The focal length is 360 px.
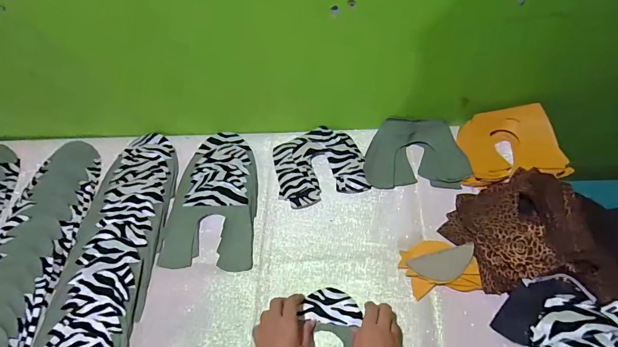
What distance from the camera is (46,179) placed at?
2.417ft

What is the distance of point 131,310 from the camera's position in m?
0.563

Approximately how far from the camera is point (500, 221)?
21.13 inches

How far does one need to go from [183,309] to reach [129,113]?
0.689 meters

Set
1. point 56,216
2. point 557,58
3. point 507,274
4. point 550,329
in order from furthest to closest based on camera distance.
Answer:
point 56,216, point 557,58, point 507,274, point 550,329

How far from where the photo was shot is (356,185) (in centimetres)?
63.8

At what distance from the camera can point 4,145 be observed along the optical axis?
0.790 m

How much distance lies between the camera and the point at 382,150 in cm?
66.6

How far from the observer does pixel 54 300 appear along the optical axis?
1.916ft

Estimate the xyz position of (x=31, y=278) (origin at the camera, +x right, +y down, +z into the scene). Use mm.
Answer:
(-453, 172, 601)

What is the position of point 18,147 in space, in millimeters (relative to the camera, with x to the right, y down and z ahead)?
(-627, -57, 792)

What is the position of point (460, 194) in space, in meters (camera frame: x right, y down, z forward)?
(0.264, 0.036, 0.611)

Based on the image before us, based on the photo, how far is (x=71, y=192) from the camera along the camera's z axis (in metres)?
0.696

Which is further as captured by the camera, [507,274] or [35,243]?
[35,243]

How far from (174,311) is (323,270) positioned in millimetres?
238

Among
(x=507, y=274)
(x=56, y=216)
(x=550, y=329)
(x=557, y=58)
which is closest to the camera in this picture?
(x=550, y=329)

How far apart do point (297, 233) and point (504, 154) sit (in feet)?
1.287

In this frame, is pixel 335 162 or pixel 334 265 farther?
pixel 335 162

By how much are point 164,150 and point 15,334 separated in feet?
1.228

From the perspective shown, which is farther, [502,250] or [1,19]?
[1,19]

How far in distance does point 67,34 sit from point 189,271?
0.633 m

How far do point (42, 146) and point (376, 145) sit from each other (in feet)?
2.316

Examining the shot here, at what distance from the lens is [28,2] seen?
0.736 metres
